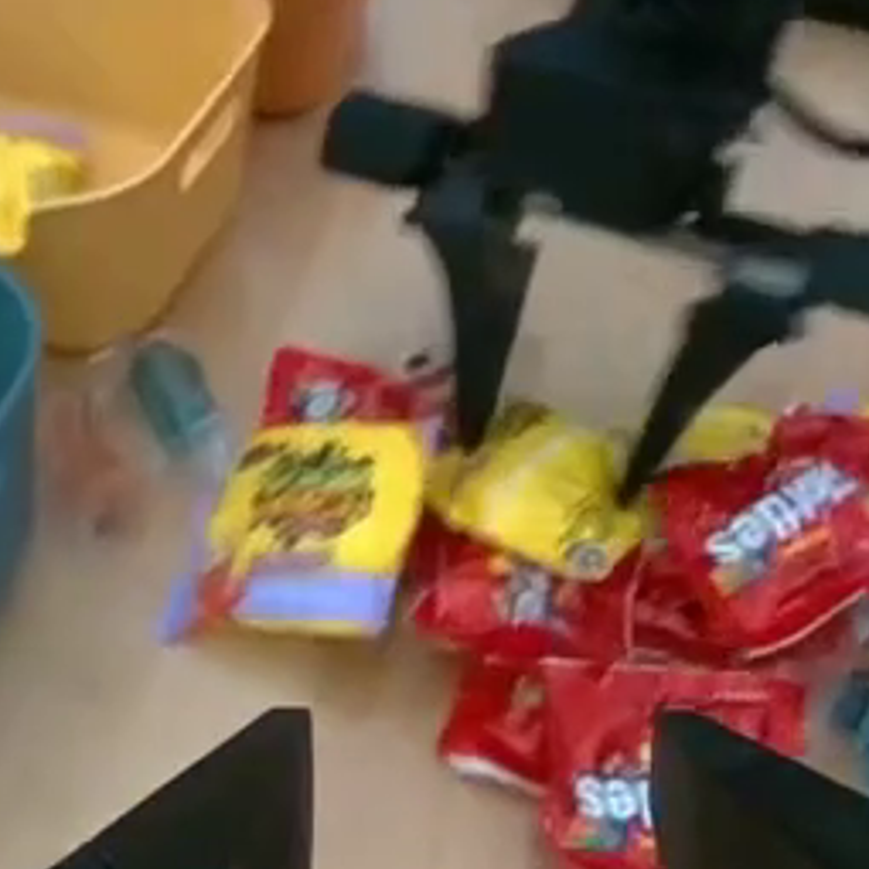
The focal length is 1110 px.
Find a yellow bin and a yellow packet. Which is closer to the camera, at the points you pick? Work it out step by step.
Yellow bin: at (90, 28), depth: about 41.4 cm
Yellow packet: at (519, 495), depth: about 33.5 cm
Depths: 33.5 < 41.4
Closer to the camera: yellow packet
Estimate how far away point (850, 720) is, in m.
0.324
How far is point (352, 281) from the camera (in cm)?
42.8
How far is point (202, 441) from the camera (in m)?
0.374
